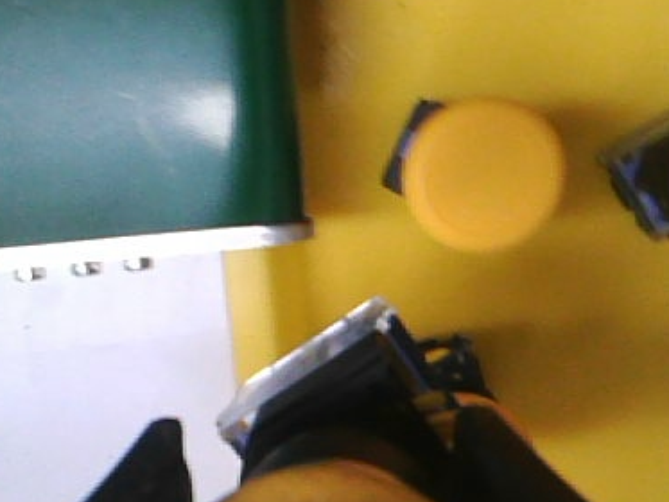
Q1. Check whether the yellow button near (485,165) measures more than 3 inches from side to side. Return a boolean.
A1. False

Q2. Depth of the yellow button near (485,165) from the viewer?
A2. 20.8 centimetres

